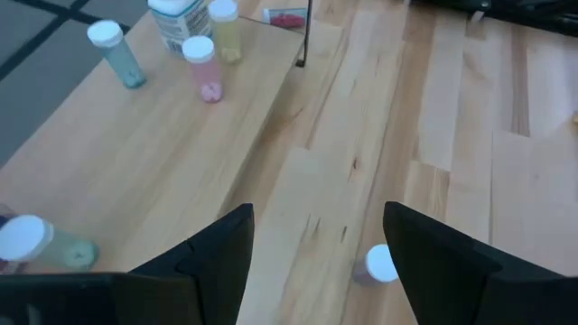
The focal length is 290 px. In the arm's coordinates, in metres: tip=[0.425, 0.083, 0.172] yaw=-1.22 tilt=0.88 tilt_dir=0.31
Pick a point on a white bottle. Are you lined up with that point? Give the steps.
White bottle: at (181, 14)
Spot straight below the gripper: (295, 286)
Offset right in the image ≈ -0.112 m
Offset up in the image ≈ 0.226 m
Image right, in the arm's axes = (cos(yaw), sin(yaw)) = (cos(-1.22), sin(-1.22)) = (0.344, -0.939)
Image up, in the arm's axes = (-sin(yaw), cos(yaw)) = (0.939, 0.344)
Move = offset right · image right + offset up · image up = -0.112 · (0.344, -0.939) + 0.226 · (0.939, 0.344) = (0.174, 0.183) m
Goal = tip + move = (0.425, 0.083) + (0.174, 0.183) = (0.599, 0.266) m
Length of the move = √(0.174² + 0.183²) = 0.253 m
Lined up (within 0.02 m)? 0.253 ≥ 0.02, so no
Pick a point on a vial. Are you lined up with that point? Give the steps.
Vial: at (105, 32)
Spot straight below the gripper: (295, 286)
Offset right in the image ≈ -0.168 m
Offset up in the image ≈ 0.187 m
Image right, in the arm's axes = (cos(yaw), sin(yaw)) = (cos(-1.22), sin(-1.22)) = (0.344, -0.939)
Image up, in the arm's axes = (-sin(yaw), cos(yaw)) = (0.939, 0.344)
Move = offset right · image right + offset up · image up = -0.168 · (0.344, -0.939) + 0.187 · (0.939, 0.344) = (0.118, 0.222) m
Goal = tip + move = (0.425, 0.083) + (0.118, 0.222) = (0.543, 0.305) m
Length of the move = √(0.118² + 0.222²) = 0.251 m
Lined up (within 0.02 m)? 0.251 ≥ 0.02, so no
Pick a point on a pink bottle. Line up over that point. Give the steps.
Pink bottle: at (197, 45)
Spot straight below the gripper: (295, 286)
Offset right in the image ≈ -0.087 m
Offset up in the image ≈ 0.172 m
Image right, in the arm's axes = (cos(yaw), sin(yaw)) = (cos(-1.22), sin(-1.22)) = (0.344, -0.939)
Image up, in the arm's axes = (-sin(yaw), cos(yaw)) = (0.939, 0.344)
Move = offset right · image right + offset up · image up = -0.087 · (0.344, -0.939) + 0.172 · (0.939, 0.344) = (0.132, 0.141) m
Goal = tip + move = (0.425, 0.083) + (0.132, 0.141) = (0.557, 0.224) m
Length of the move = √(0.132² + 0.141²) = 0.193 m
Lined up already (within 0.02 m)? 0.193 ≥ 0.02, so no
